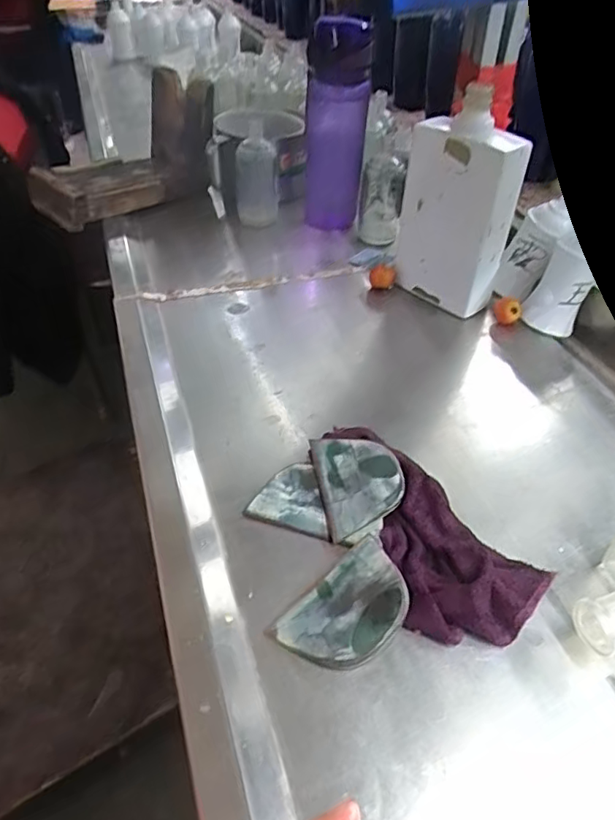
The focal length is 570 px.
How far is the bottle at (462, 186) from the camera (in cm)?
58.5
